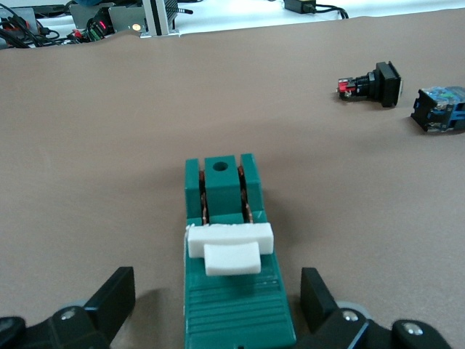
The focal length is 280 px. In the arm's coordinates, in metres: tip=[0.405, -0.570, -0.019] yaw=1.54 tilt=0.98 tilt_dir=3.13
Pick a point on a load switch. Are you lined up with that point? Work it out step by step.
Load switch: pixel (235, 291)
Going straight down, the gripper lands at: (217, 284)
Gap right in the picture ≈ 0.013 m
Gap up in the picture ≈ -0.025 m
Picture right, in the arm's axes = (cos(yaw), sin(yaw)) = (cos(1.54), sin(1.54)) = (0.031, 1.000)
Picture up, in the arm's axes = (-sin(yaw), cos(yaw)) = (-1.000, 0.031)
Move = gap right × picture right + gap up × picture up = 0.013 × (0.031, 1.000) + (-0.025) × (-1.000, 0.031) = (0.025, 0.012) m
Target = tip + move = (0.405, -0.570) + (0.025, 0.012) = (0.430, -0.558) m
Distance to move = √(0.025² + 0.012²) = 0.028 m
Lined up (within 0.02 m)? 0.028 ≥ 0.02, so no
